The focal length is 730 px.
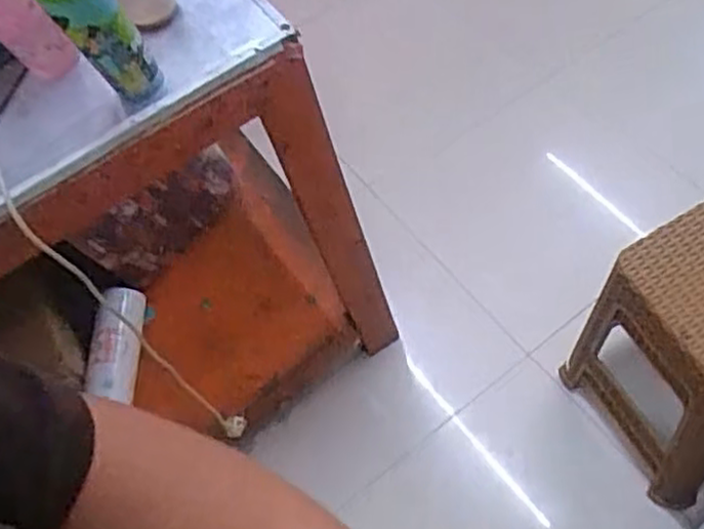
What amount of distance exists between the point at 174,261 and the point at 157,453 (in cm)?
132.8

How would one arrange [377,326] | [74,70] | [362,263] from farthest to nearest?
[377,326] > [362,263] > [74,70]

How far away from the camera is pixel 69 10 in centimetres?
82.3

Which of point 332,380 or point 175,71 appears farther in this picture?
point 332,380

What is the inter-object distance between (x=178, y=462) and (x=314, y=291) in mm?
1252

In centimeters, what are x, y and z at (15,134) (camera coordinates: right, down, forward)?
(-41.6, -16.4, 104.2)

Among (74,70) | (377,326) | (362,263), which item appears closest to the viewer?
(74,70)

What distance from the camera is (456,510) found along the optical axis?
1.674 metres

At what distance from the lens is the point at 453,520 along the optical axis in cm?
167.6

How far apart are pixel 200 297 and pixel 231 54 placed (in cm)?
90.4

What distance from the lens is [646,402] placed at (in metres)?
1.350

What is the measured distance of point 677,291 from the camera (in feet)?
3.338

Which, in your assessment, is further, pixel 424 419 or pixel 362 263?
pixel 424 419

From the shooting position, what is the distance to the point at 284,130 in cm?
107.9

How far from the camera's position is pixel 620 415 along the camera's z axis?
139.3 cm

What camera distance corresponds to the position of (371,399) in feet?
5.725

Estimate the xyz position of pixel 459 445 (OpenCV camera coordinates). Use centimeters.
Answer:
(25.3, 42.1, 167.5)

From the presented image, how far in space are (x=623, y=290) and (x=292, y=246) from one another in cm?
81.4

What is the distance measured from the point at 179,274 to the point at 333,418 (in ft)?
1.573

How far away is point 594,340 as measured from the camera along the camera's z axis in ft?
4.237

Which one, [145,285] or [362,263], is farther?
[145,285]

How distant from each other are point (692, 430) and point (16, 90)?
1.179 metres

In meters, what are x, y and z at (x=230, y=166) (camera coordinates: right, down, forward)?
(-0.246, -0.206, 1.645)
